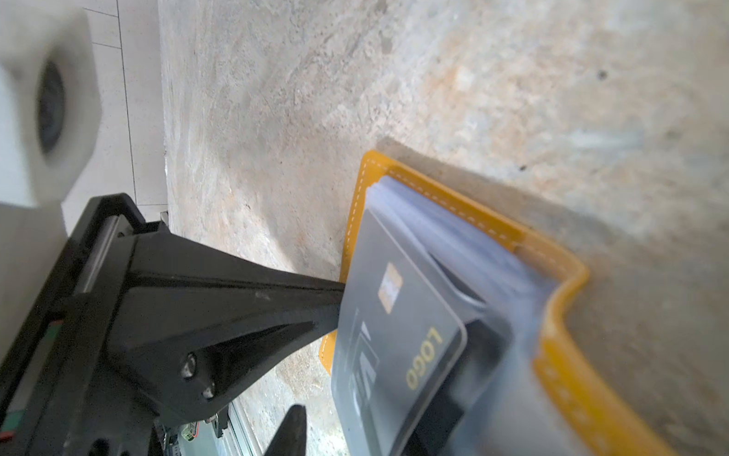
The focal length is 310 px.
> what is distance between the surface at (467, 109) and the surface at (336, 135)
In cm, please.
6.2
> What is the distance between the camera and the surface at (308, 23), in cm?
14.5
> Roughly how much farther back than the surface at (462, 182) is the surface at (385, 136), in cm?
2.1
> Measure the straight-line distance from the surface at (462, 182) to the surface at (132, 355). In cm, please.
10.4
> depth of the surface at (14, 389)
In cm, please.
6.9
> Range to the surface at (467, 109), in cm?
9.0
